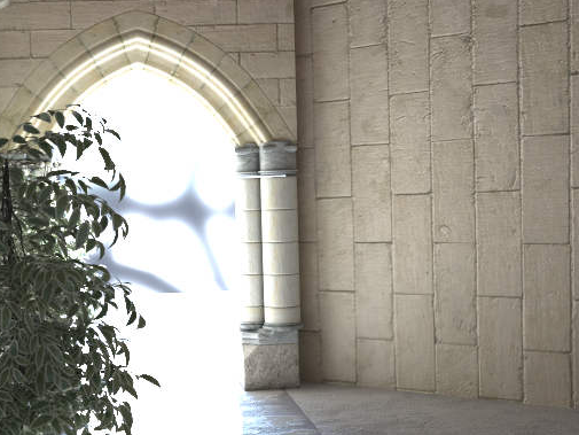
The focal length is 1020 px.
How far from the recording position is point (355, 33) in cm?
723

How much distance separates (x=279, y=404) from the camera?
21.9 ft

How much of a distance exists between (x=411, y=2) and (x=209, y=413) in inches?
119

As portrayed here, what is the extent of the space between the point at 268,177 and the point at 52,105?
1603mm

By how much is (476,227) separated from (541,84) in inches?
38.5

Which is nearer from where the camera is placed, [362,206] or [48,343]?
[48,343]

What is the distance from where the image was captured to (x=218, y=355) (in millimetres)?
8996

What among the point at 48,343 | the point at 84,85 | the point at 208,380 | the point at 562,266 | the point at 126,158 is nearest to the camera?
the point at 48,343

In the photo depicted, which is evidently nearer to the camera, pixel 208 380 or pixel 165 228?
pixel 208 380

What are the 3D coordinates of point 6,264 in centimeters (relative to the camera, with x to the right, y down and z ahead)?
(-81, 13, 286)

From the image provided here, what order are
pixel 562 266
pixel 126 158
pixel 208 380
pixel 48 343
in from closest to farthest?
pixel 48 343
pixel 562 266
pixel 208 380
pixel 126 158

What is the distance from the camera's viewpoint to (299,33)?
750 cm

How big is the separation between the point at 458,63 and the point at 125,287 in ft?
14.4

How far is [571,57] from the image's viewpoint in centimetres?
635

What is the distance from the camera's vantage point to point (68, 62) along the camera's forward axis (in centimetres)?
702

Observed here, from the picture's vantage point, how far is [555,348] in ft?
21.1

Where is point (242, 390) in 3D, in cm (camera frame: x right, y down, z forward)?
(-34, 124, 722)

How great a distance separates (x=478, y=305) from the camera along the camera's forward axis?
673 cm

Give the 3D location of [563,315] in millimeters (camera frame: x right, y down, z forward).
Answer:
(1698, 610, 6403)

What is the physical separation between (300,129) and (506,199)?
167cm

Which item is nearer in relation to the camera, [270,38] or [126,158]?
[270,38]

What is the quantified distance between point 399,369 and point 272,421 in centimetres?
129

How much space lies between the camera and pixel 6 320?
250cm
